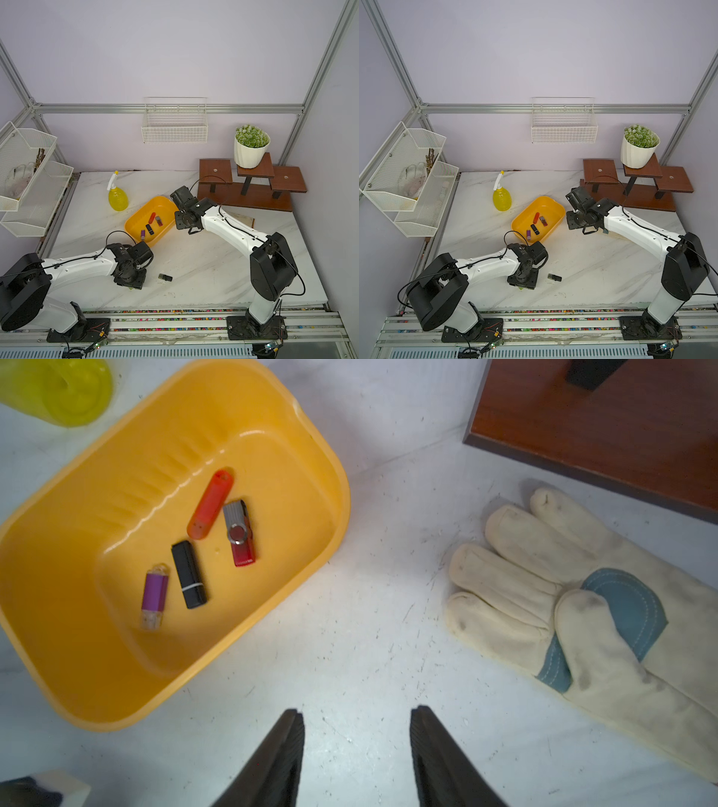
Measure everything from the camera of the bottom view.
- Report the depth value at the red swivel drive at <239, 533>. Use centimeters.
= 21.9
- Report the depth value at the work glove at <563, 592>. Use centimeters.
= 20.7
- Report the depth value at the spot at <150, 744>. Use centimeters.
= 22.6
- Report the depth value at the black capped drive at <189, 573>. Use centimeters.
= 22.2
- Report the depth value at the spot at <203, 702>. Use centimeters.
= 22.6
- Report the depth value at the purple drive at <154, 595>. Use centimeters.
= 22.4
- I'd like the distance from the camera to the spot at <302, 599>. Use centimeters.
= 22.8
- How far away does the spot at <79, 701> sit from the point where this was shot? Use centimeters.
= 17.1
